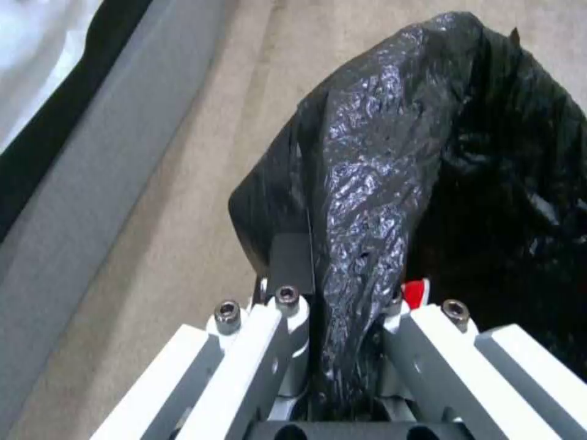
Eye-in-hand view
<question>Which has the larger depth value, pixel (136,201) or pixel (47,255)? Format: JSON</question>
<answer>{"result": "pixel (136,201)"}</answer>
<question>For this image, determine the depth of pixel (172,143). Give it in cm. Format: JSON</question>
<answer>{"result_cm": 67.4}</answer>
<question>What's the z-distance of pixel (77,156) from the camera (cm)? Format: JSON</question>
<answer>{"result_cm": 44.1}</answer>
